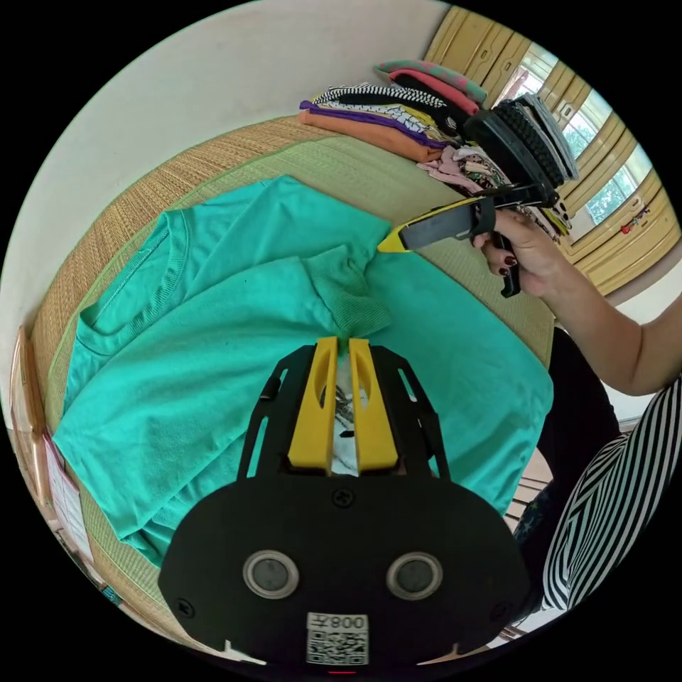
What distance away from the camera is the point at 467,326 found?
0.34 metres

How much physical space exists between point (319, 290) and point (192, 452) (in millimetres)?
285

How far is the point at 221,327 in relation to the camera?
23.8cm

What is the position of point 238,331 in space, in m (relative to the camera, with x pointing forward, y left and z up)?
(0.242, 0.138, 0.019)

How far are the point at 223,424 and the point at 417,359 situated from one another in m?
0.29

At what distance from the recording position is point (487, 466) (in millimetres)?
259

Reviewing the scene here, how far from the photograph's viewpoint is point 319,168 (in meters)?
0.42

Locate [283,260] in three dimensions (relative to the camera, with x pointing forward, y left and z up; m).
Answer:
(0.274, 0.088, 0.127)

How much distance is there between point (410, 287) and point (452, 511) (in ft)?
1.11

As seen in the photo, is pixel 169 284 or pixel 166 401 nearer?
pixel 166 401

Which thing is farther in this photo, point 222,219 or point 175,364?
point 222,219

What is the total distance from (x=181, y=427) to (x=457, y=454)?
0.41m

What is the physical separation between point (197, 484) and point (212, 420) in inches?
3.96

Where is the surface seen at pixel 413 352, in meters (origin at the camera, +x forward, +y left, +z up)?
(0.301, -0.111, -0.010)

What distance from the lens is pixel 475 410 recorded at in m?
0.29

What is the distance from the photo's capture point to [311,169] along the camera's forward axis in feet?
1.35

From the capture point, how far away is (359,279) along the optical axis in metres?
0.30

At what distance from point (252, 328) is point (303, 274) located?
105 mm

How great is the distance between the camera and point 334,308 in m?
0.27

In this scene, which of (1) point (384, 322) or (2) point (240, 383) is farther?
(1) point (384, 322)

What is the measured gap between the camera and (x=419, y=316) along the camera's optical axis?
1.051 ft
